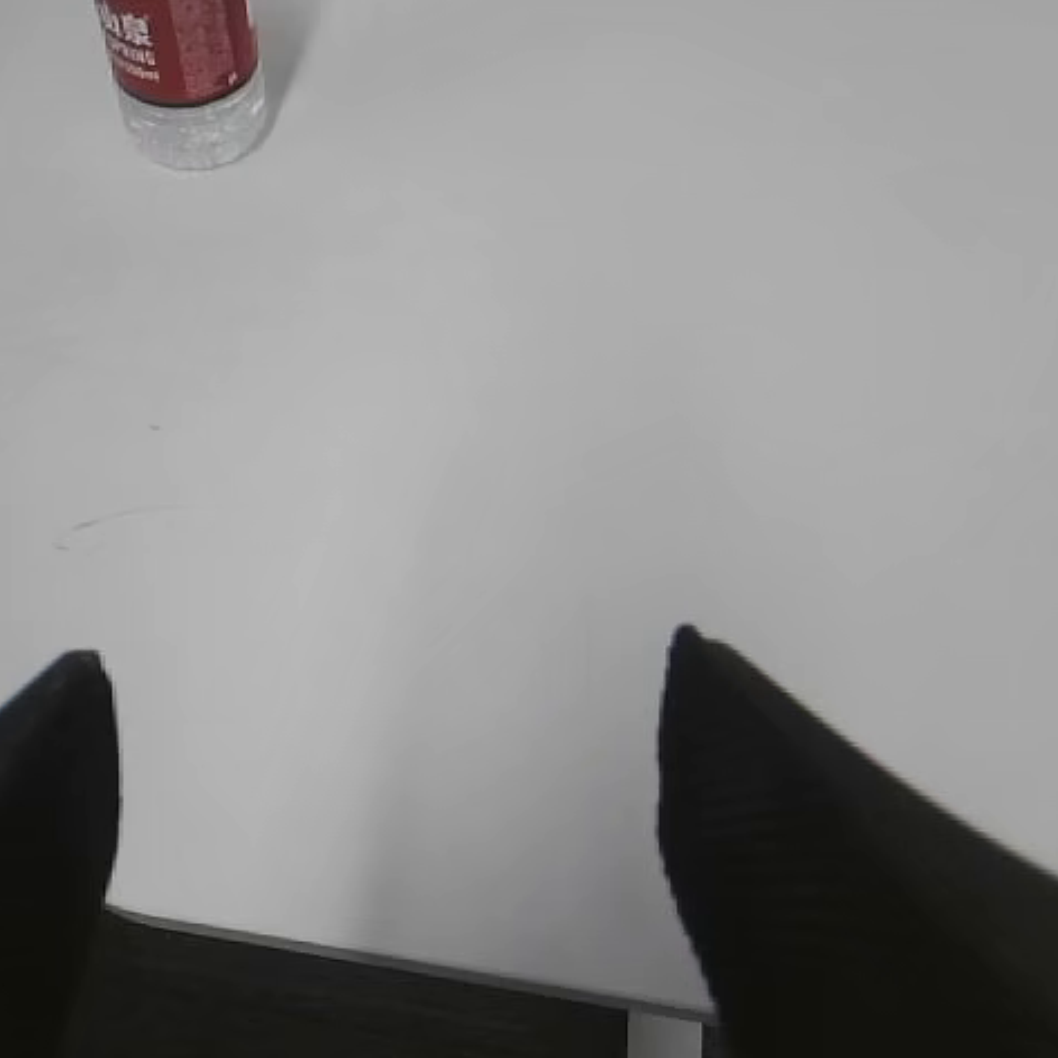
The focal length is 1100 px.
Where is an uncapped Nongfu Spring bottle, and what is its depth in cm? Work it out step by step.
Location: (182, 61)
Opposite edges: (113, 82), (261, 59)
Size in the image = √((261 − 113)² + (82 − 59)²) = 150 px
True size ≈ 6.0 cm
Depth = focal length × true size ÷ size in the image = 1100 × 6.0 ÷ 150 = 44.0 cm
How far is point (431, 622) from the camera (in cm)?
35.6
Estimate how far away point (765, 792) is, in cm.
9.6
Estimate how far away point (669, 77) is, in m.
0.503
